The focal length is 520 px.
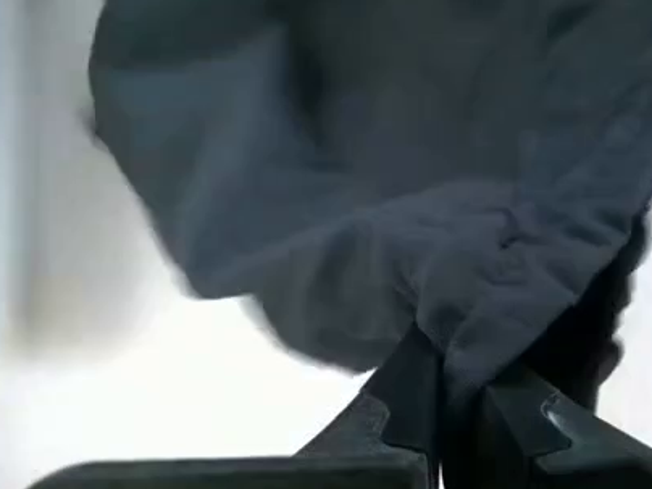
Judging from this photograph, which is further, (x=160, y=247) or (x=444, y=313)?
(x=160, y=247)

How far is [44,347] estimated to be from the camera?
414mm

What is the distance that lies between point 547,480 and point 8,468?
0.46 metres

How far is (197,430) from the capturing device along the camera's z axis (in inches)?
15.36

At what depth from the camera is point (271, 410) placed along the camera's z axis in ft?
1.26

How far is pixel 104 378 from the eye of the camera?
0.40 m

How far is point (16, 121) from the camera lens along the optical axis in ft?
1.42

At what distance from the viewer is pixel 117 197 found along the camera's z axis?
1.364 ft

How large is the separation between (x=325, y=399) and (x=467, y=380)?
0.31 metres

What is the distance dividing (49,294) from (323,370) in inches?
8.39

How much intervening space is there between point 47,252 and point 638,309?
17.20 inches

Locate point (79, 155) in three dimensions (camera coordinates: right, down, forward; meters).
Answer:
(-0.183, -0.067, 0.424)

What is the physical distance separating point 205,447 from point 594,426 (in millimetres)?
370

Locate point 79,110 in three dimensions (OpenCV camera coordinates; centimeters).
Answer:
(-18.4, -10.1, 42.7)

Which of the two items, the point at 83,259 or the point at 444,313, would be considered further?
the point at 83,259

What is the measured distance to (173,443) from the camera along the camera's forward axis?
0.39 m

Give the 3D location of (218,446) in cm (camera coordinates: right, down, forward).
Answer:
(-7.6, 14.6, 38.7)

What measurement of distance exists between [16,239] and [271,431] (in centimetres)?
24.0

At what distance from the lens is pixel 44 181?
1.398ft

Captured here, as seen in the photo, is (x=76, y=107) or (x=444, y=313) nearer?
(x=444, y=313)

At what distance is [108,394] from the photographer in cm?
40.3
